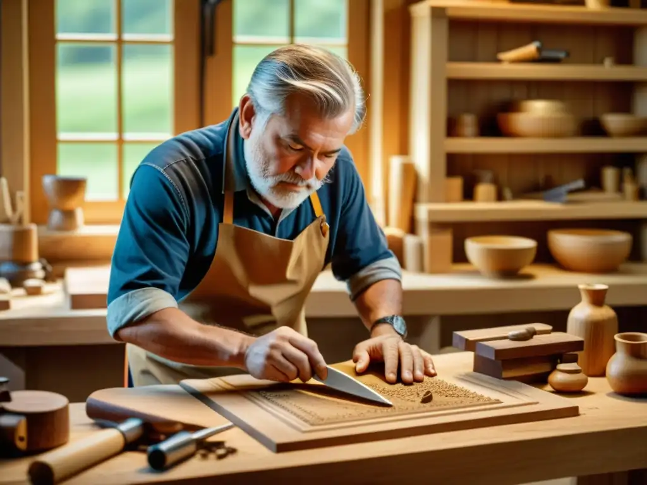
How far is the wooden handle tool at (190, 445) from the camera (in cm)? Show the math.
Edge pixels: (148, 463), (231, 422)
Real size across the view ~ 18.0 cm
Size in the image = sqrt((231 - 148)**2 + (463 - 422)**2) = 93 px
Focal length ~ 930 px
Distance = focal length * real size / size in the image = 930 * 18.0 / 93 = 180.0 cm
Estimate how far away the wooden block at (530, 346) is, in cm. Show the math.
Edge pixels: (475, 353), (582, 339)
Real size across the view ~ 28.3 cm
Size in the image = sqrt((582 - 475)**2 + (353 - 339)**2) = 108 px
Distance = focal length * real size / size in the image = 930 * 28.3 / 108 = 243.7 cm
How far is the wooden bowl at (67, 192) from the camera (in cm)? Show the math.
Edge pixels: (42, 185), (86, 185)
Real size across the view ~ 19.3 cm
Size in the image = 86 - 42 = 44 px
Distance = focal length * real size / size in the image = 930 * 19.3 / 44 = 407.9 cm
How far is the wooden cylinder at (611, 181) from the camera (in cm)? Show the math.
Edge pixels: (610, 165), (610, 193)
Real size across the view ~ 13.2 cm
Size in the image = 193 - 165 = 28 px
Distance = focal length * real size / size in the image = 930 * 13.2 / 28 = 438.4 cm
